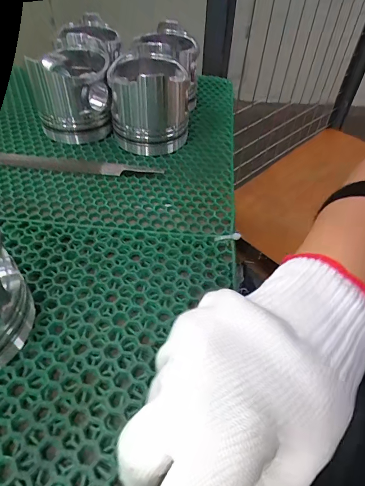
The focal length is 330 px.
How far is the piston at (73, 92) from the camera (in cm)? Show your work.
Edge pixels: (67, 46), (68, 144)
Physical size: about 11.6 cm
Size in pixels = sqrt((68 - 67)^2 + (144 - 46)^2) = 98 px
Depth = focal length * physical size / size in pixels = 330 * 11.6 / 98 = 39.1 cm
